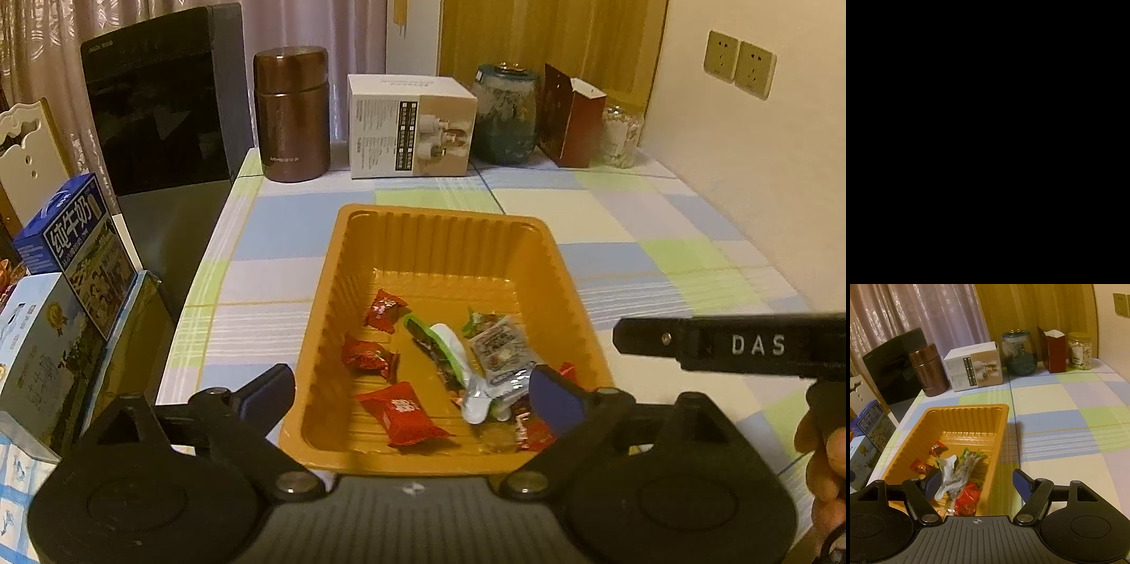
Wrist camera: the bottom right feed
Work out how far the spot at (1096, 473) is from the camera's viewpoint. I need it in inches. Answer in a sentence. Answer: The range from the camera to the spot at (1096, 473) is 9.5 in.
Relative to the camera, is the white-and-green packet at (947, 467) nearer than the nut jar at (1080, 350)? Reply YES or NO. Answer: YES
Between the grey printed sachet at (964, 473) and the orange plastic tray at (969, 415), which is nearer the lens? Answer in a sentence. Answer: Of the orange plastic tray at (969, 415) and the grey printed sachet at (964, 473), the lower depth value goes to the grey printed sachet.
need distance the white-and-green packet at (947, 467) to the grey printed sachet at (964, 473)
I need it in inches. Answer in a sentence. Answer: A string stretched from the white-and-green packet at (947, 467) to the grey printed sachet at (964, 473) would measure 2.4 in.
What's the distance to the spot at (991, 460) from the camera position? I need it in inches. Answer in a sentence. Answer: The camera sees the spot at (991, 460) at a depth of 9.6 in.
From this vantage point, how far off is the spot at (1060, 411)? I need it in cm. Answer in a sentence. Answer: The camera sees the spot at (1060, 411) at a depth of 38.9 cm.
